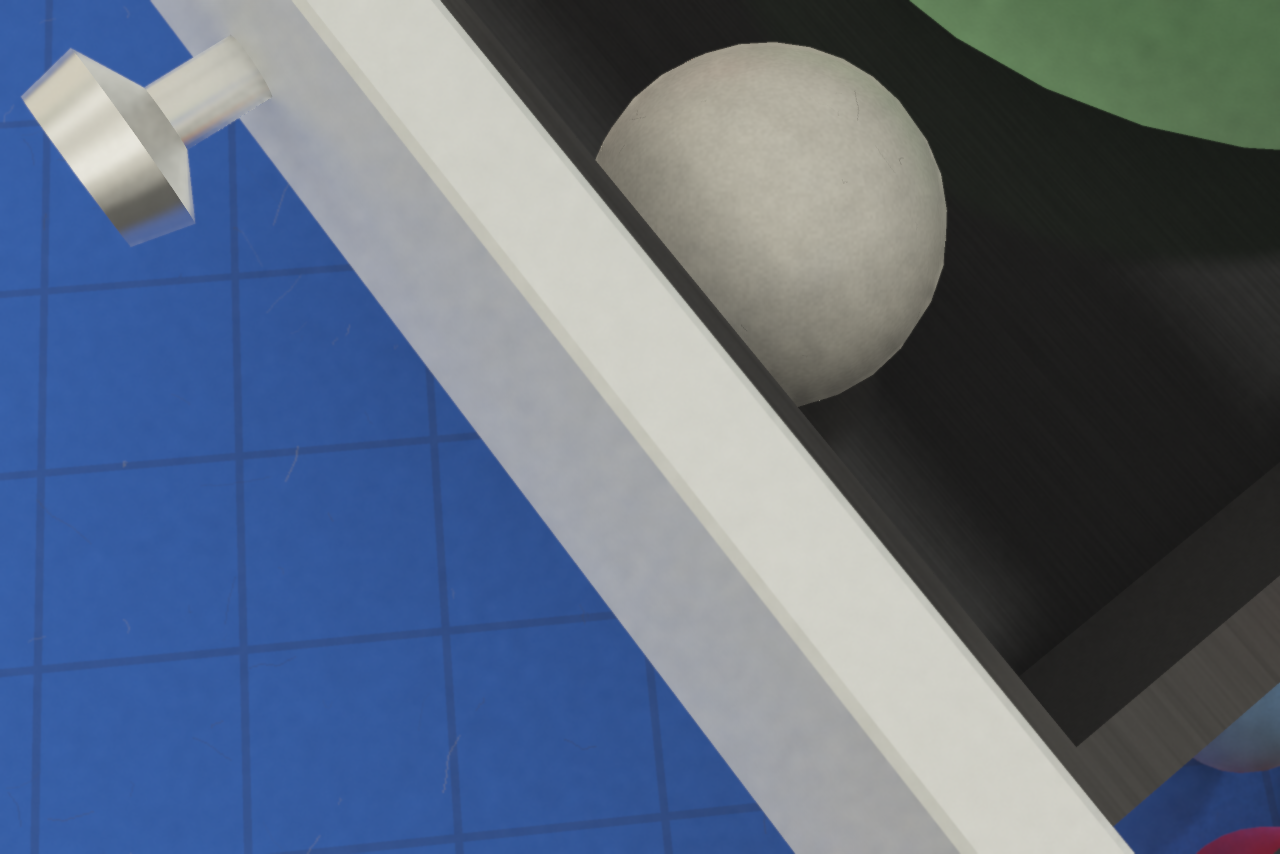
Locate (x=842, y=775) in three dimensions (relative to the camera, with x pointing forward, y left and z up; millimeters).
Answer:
(145, -21, -36)

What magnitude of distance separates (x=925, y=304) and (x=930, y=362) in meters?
0.035

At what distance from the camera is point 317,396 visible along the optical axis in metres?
0.377

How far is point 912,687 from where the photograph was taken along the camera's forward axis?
0.403ft

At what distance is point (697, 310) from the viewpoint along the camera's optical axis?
0.154 metres

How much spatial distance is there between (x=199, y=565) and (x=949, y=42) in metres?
0.227

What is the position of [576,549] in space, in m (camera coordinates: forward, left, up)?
(0.221, 0.010, -0.019)

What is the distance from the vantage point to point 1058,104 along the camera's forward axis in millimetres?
260

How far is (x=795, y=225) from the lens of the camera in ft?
0.629

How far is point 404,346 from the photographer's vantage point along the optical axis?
1.253 feet

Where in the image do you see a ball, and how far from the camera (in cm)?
(789, 205), 19.1 cm

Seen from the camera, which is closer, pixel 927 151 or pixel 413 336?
pixel 927 151

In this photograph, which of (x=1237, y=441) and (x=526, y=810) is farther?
(x=526, y=810)

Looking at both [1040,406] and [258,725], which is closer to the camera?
[1040,406]

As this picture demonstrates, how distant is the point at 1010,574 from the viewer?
0.771 ft

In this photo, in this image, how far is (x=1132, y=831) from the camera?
0.353 metres

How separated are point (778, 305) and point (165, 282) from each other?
24.3 centimetres

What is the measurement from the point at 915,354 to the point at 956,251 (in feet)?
0.070
